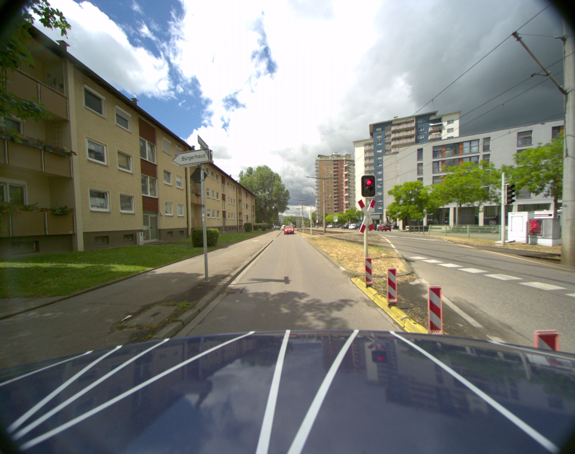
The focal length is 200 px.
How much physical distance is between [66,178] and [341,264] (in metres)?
13.3

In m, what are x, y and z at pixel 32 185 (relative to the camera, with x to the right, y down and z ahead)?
(-11.81, -2.03, 9.32)

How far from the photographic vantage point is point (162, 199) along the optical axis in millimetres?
17048

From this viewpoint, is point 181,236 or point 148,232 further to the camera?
point 181,236

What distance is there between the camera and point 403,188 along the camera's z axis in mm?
30382

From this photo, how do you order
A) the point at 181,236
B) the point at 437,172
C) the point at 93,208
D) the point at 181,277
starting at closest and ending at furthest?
the point at 181,277, the point at 93,208, the point at 181,236, the point at 437,172

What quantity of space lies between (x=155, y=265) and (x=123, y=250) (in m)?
5.88

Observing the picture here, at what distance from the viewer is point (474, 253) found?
10043mm

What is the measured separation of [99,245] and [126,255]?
11.4ft

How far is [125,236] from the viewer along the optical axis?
13.5 m

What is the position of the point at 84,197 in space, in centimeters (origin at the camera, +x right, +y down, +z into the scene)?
(-1077, -167, 1067)

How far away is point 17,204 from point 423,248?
2083cm

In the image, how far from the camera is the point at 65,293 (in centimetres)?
471

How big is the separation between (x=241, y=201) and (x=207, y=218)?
19.1 metres

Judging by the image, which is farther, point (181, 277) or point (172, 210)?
point (172, 210)

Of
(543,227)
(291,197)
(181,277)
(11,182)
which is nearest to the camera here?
(181,277)

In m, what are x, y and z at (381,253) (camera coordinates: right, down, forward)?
(4.57, 1.22, 9.96)

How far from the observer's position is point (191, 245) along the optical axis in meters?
15.7

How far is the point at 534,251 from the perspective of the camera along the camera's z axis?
10547mm

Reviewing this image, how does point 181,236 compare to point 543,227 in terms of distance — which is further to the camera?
point 181,236

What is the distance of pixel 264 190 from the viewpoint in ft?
233

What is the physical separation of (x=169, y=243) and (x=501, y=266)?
62.8 ft

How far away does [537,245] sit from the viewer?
11164mm
